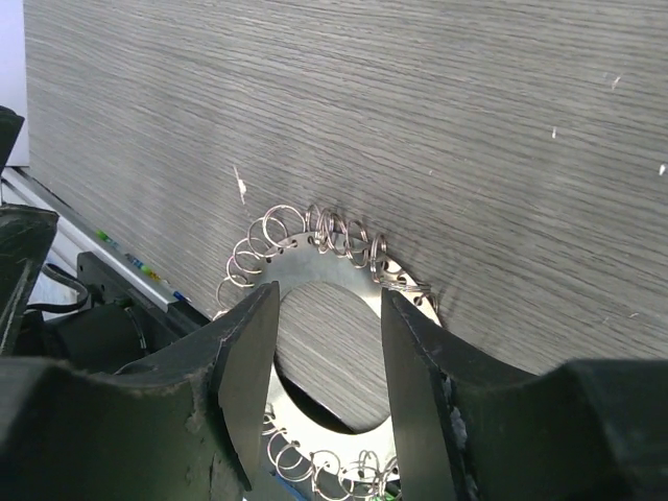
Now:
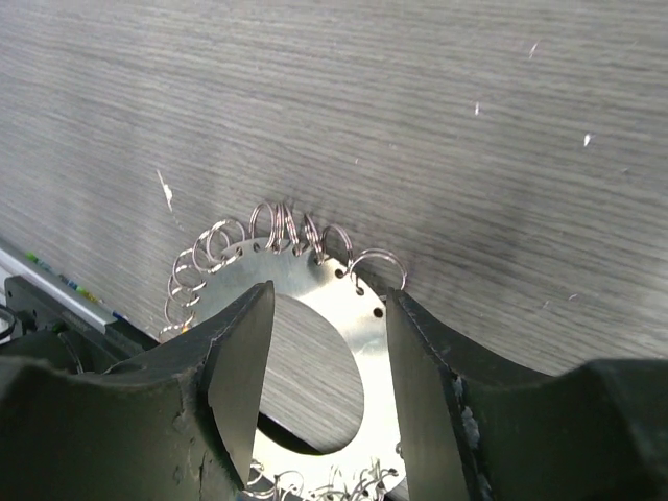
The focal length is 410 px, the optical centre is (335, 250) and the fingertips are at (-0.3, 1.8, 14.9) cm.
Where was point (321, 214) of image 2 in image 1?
[390, 218]
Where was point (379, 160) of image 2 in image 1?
[453, 173]
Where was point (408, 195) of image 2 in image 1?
[478, 208]
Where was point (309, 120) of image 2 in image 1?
[388, 131]
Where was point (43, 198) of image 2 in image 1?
[120, 183]
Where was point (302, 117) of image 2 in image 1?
[381, 128]
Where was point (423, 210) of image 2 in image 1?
[491, 222]
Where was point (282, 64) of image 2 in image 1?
[366, 77]
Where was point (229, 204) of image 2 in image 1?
[300, 201]
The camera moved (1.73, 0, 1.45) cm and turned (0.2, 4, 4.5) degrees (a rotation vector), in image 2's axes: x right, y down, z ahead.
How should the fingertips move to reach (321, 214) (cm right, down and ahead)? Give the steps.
Same point in image 1: (390, 218)
Lens distortion: small
Corrected for the turn = (390, 218) rotated by (-0.2, -4, -4.5) degrees = (359, 217)
Parallax in x = 359 - 321 = 38 px
Pixels from centre = 359 - 335 = 24 px
Depth = (focal length × move right - pixels from centre × move ahead) / parallax = (410 × 1.73 - 24 × 1.45) / 38 = (709.3 - 34.8) / 38 = 674.5 / 38 = 17.8 cm
Right of the camera = (x - centre x) × depth / focal length = (321 - 335) × 17.8 / 410 = -0.6 cm
Down from the camera = (y - centre y) × depth / focal length = (214 - 250) × 17.8 / 410 = -1.6 cm
From the fingertips = (right, down, depth) - fingertips = (-0.6, -1.6, 17.8) - (-0.3, 1.8, 14.9) = (-0.3, -3.4, 2.9) cm
If I closed now, would that point be between the fingertips? no
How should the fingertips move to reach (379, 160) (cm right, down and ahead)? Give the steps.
Same point in image 1: (453, 173)
Lens distortion: small
Corrected for the turn = (453, 173) rotated by (-0.2, -4, -4.5) degrees = (416, 168)
Parallax in x = 416 - 379 = 37 px
Pixels from centre = 416 - 335 = 81 px
Depth = (focal length × move right - pixels from centre × move ahead) / parallax = (410 × 1.73 - 81 × 1.45) / 37 = (709.3 - 117.45) / 37 = 591.85 / 37 = 16.0 cm
Right of the camera = (x - centre x) × depth / focal length = (379 - 335) × 16.0 / 410 = 1.7 cm
Down from the camera = (y - centre y) × depth / focal length = (160 - 250) × 16.0 / 410 = -3.5 cm
From the fingertips = (right, down, depth) - fingertips = (1.7, -3.5, 16.0) - (-0.3, 1.8, 14.9) = (2.0, -5.3, 1.1) cm
If I closed now, would that point be between the fingertips? no
